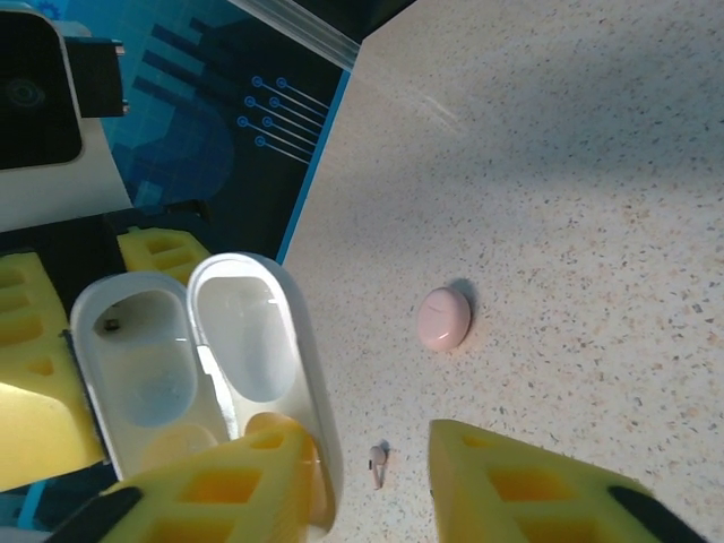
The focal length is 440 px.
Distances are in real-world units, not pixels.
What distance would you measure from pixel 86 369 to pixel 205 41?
2.543 feet

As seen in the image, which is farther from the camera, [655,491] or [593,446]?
[593,446]

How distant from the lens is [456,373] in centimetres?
32.5

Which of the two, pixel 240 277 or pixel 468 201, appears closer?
pixel 240 277

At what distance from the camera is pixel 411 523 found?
0.316m

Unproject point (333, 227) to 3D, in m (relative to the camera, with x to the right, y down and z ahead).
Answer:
(-0.042, -0.066, 0.609)

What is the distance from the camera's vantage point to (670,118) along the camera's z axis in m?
0.246

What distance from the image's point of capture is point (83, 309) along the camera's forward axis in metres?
0.092

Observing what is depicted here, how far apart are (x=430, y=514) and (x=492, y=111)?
326mm

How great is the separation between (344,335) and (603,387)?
29.4 centimetres

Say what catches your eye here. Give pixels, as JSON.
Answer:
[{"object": "white case", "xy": [194, 352]}]

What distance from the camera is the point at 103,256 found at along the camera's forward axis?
0.480 ft

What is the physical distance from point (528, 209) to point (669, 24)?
134 mm

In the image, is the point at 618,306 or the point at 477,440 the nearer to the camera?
the point at 477,440

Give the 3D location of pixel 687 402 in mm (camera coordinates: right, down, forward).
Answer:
(146, 57, 198)

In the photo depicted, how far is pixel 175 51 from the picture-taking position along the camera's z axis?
0.700 m

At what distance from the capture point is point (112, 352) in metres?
0.099

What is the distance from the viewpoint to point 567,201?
11.33 inches
